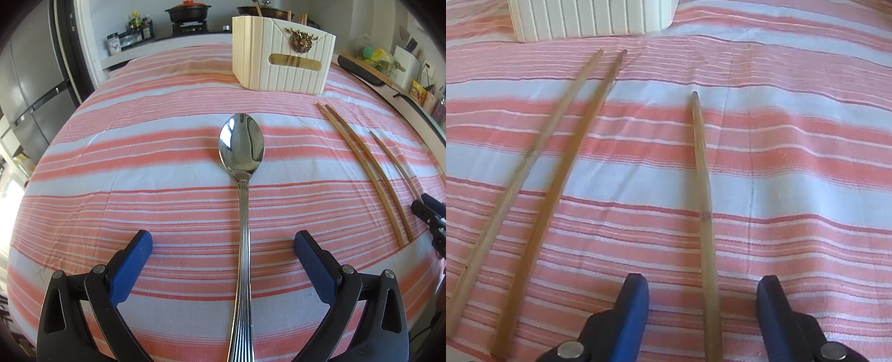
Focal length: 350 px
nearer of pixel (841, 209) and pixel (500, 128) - pixel (841, 209)
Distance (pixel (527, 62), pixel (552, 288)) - 21.7 cm
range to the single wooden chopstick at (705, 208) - 15.3 cm
